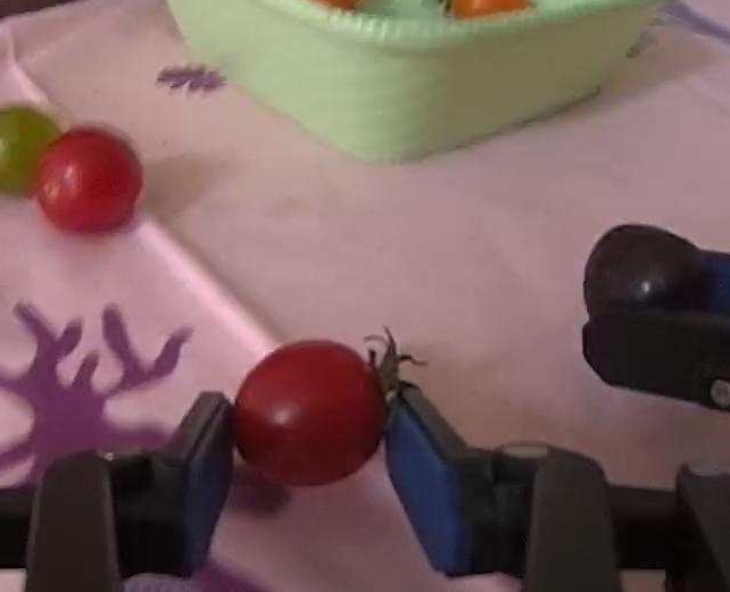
Question: Tell me how far into the scene the spot at pixel 313,325 sits, measured from the camera. Use cm.
Answer: 20.7

Question: does the spot at pixel 655,100 sit further than 80 cm away from the lens
Answer yes or no.
Answer: no

Question: Measure how far the spot at pixel 295,484 and the spot at pixel 90,27 are from each other. Use cm.
Answer: 24.6

Question: Can you tell how much farther the camera is from the spot at pixel 497,191 than from the spot at pixel 295,484, in cm?
Answer: 11.4

Question: distance from camera to the spot at pixel 90,27, in cm?
Answer: 32.3

Question: Could you check which is nearer to the camera, the spot at pixel 325,178 or the spot at pixel 276,277?
Answer: spot at pixel 276,277

Question: I want to know how far the spot at pixel 325,178 is from the spot at pixel 497,191. Use cm.
Answer: 5.4

